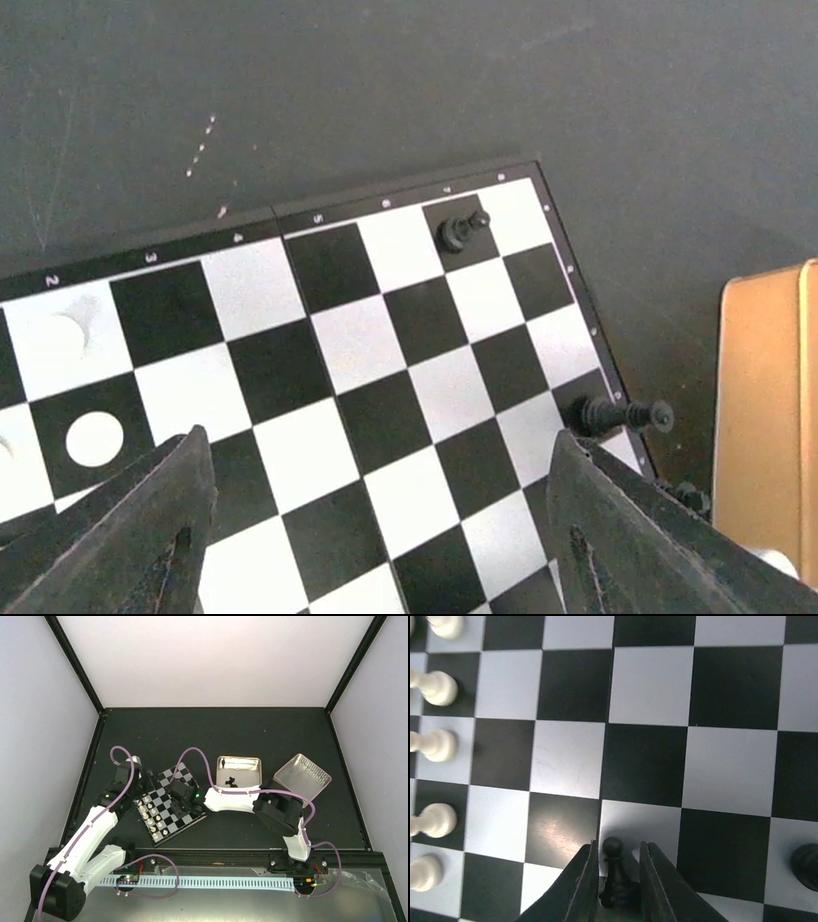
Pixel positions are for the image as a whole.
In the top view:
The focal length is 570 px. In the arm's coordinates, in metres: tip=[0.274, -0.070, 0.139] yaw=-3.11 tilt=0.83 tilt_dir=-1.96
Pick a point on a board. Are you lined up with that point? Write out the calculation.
Board: at (350, 339)
Spot straight below the gripper: (249, 452)
Offset right in the picture ≈ 0.035 m
Offset up in the picture ≈ 0.042 m
Picture right, in the arm's axes = (cos(yaw), sin(yaw)) = (cos(-3.11), sin(-3.11)) = (-1.000, -0.032)
Picture up, in the arm's axes = (-sin(yaw), cos(yaw)) = (0.032, -1.000)
Move = offset right * picture right + offset up * picture up = 0.035 * (-1.000, -0.032) + 0.042 * (0.032, -1.000) = (-0.034, -0.043) m
Target = tip + move = (0.274, -0.070) + (-0.034, -0.043) = (0.240, -0.113) m
Distance to move = sqrt((-0.034)^2 + (-0.043)^2) = 0.055 m
Lined up (within 0.02 m)? 0.055 >= 0.02, so no
